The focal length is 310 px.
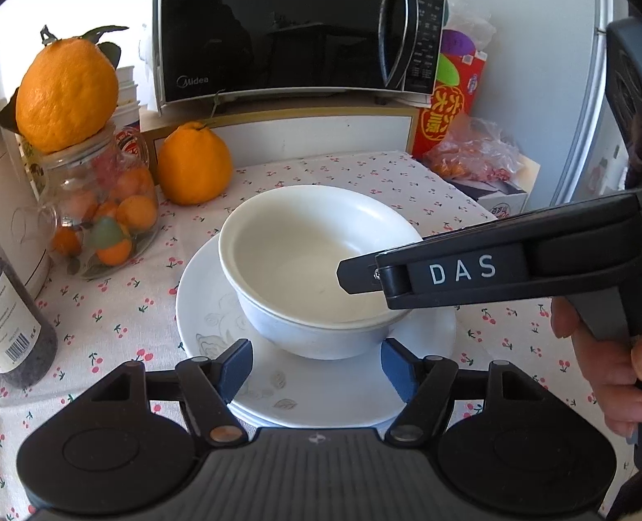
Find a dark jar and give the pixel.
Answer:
(14, 318)

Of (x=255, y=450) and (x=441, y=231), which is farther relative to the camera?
(x=441, y=231)

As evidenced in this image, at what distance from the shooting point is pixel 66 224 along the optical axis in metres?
0.197

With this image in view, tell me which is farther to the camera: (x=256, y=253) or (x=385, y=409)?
(x=256, y=253)

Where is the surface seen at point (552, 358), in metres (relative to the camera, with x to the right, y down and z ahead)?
(0.201, 0.082, 0.199)

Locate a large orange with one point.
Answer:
[67,92]

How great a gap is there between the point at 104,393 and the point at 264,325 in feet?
0.242

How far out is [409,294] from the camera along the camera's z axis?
0.286 feet

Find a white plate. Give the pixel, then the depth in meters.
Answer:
[220,322], 0.179 meters

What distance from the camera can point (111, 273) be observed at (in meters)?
0.235

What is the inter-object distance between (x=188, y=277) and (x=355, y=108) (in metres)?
0.428

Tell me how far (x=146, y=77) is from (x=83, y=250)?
0.233 meters

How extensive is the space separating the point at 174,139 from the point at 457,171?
60.2 centimetres

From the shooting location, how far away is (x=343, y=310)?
166mm

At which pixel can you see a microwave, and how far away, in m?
[276, 43], 0.320 m

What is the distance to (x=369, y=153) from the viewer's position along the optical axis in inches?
20.00

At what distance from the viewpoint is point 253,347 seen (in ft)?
0.568

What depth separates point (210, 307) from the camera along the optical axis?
18.3 cm

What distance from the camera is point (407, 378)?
10.2cm

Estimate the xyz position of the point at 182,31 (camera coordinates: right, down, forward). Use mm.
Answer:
(-159, -270, 254)

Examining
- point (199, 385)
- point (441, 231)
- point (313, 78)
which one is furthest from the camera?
point (313, 78)
